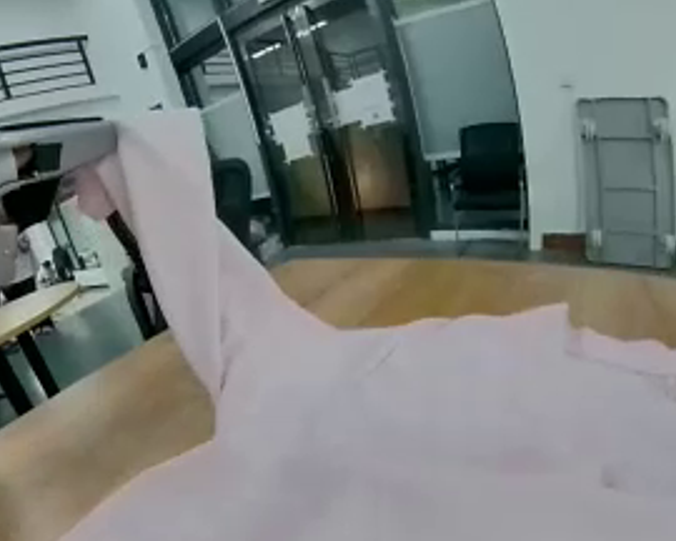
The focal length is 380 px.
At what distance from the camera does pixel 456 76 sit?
343.2 centimetres

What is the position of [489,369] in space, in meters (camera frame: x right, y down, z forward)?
(0.119, 0.070, 0.299)

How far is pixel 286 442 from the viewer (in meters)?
0.239

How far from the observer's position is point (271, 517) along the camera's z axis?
0.615 feet

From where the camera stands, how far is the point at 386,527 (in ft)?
0.601

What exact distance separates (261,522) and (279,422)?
0.079 metres

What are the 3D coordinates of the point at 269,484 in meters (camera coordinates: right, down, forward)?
(-0.035, 0.131, 0.209)

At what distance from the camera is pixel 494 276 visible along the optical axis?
53.7 centimetres

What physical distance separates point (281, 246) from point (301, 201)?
1.958 feet

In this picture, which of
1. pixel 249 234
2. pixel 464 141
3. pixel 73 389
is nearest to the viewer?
pixel 73 389

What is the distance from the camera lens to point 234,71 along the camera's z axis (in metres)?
4.278

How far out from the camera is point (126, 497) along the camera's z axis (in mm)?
193

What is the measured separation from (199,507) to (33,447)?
0.232m

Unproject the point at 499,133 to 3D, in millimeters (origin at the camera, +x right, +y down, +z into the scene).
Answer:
(1334, -1114, 3273)

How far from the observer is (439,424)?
253mm

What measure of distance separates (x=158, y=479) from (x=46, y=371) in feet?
5.500

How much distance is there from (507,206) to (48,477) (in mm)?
3409

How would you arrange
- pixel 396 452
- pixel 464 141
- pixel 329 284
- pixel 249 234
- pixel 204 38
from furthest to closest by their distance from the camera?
1. pixel 204 38
2. pixel 464 141
3. pixel 249 234
4. pixel 329 284
5. pixel 396 452

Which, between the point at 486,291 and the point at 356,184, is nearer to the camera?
the point at 486,291

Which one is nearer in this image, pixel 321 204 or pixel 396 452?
pixel 396 452

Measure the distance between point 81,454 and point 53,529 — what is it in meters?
0.092

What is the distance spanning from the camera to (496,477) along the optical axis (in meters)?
0.214

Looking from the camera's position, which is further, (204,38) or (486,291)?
(204,38)
